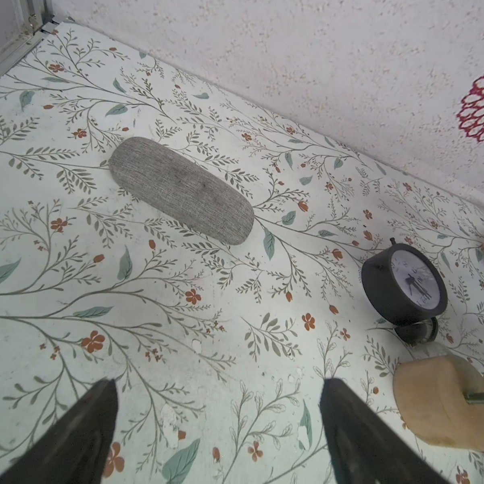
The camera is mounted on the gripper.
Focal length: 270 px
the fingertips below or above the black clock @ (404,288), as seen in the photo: below
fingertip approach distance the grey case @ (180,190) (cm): 20
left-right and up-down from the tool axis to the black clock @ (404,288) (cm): right by 20, down by 9
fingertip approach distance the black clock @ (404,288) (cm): 18
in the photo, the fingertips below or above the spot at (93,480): above
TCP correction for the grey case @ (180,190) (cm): left by 5, up by 1
